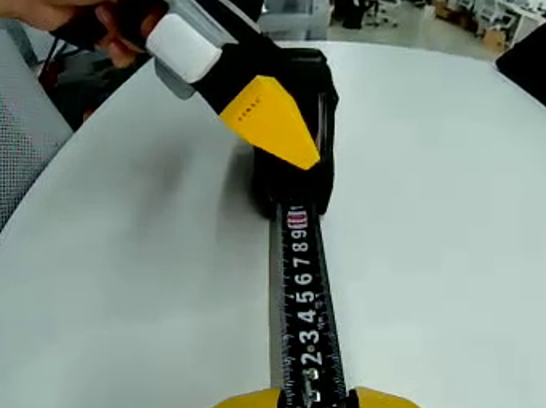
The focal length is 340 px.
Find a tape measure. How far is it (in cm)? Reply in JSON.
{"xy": [311, 359], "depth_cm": 11.9}
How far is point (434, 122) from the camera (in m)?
0.304
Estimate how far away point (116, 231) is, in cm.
18.7
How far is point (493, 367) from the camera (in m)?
0.136
